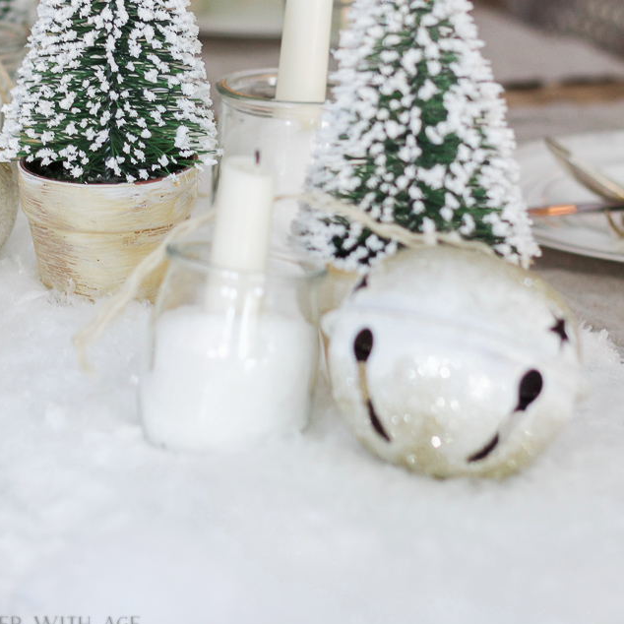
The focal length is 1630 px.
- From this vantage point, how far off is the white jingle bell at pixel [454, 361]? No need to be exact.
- About 59 centimetres from the camera.
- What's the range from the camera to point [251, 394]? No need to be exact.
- Roughly 61 centimetres.
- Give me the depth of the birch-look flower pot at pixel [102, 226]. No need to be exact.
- Somewhere near 72 centimetres.
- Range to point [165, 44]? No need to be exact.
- Close to 74 centimetres.
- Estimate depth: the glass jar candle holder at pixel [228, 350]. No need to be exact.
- That's 61 centimetres.
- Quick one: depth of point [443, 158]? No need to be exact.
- Point [443, 158] sits about 67 centimetres away.
